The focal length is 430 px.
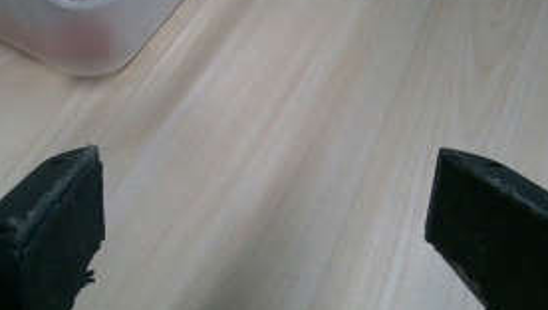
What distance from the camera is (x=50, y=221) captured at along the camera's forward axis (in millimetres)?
67

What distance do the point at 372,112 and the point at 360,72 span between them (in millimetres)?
23

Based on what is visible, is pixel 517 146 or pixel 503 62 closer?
pixel 517 146

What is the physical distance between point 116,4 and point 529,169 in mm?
187

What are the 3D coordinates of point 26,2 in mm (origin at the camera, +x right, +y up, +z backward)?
(-82, 51, -134)

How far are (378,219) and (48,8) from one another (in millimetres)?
142

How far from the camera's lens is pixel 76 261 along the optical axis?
7.7cm

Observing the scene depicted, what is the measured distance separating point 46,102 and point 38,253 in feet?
0.418

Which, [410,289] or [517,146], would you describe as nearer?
[410,289]

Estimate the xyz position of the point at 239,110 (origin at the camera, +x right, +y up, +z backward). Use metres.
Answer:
(-0.016, 0.020, -0.188)

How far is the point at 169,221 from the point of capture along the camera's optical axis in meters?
0.159

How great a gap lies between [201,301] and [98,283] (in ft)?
0.118

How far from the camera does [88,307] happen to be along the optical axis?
0.139 m

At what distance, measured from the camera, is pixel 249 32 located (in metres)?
0.210

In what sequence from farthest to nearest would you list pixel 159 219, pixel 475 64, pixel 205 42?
pixel 475 64, pixel 205 42, pixel 159 219

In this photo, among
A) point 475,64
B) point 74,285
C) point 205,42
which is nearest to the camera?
point 74,285

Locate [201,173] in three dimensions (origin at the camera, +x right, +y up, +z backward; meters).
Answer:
(-0.029, -0.007, -0.170)

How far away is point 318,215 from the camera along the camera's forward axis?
0.173m

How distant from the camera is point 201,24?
20.6 centimetres

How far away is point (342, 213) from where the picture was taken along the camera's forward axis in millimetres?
175

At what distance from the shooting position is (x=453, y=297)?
168 mm
